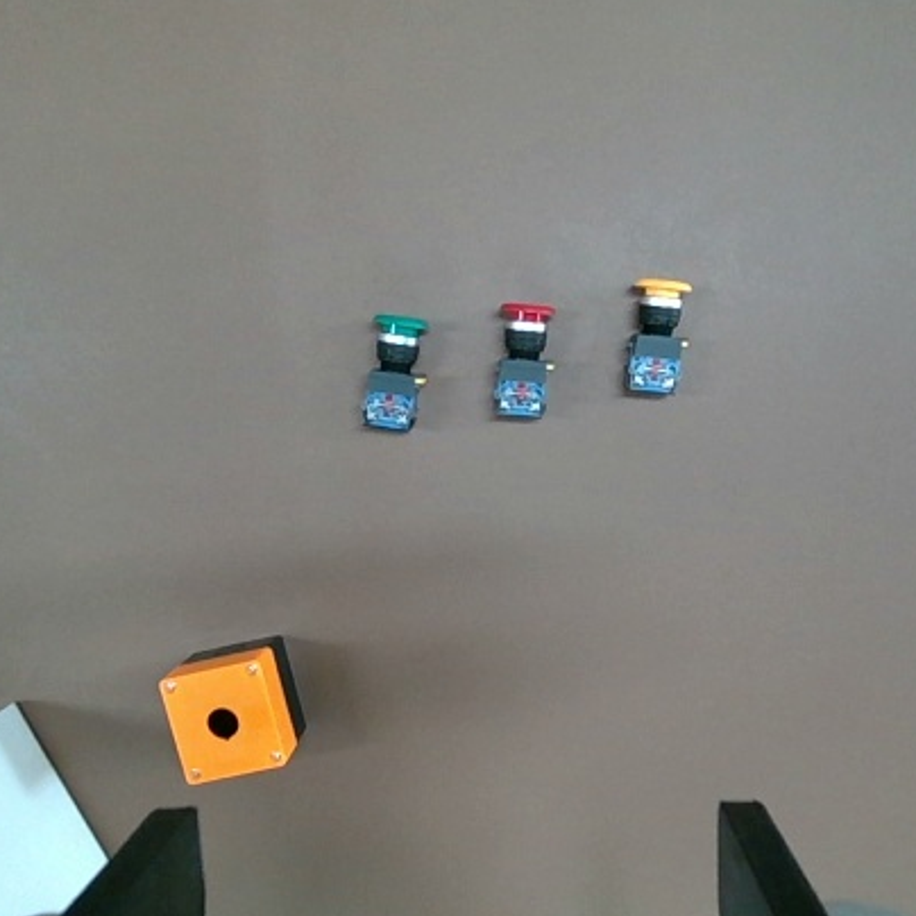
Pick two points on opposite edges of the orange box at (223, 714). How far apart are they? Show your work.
True size ≈ 8.7 cm
Endpoints: (172, 728), (296, 694)
Apparent size = √((296 − 172)² + (728 − 694)²) = 129 px
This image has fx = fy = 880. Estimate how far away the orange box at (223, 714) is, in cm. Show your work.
Distance = focal length × true size ÷ apparent size = 880 × 8.7 ÷ 129 = 59.3 cm
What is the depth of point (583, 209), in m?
0.617
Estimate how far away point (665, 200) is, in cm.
61.6
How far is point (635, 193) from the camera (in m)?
0.616
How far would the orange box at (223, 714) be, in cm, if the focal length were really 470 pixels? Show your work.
Distance = focal length × true size ÷ apparent size = 470 × 8.7 ÷ 129 = 31.7 cm
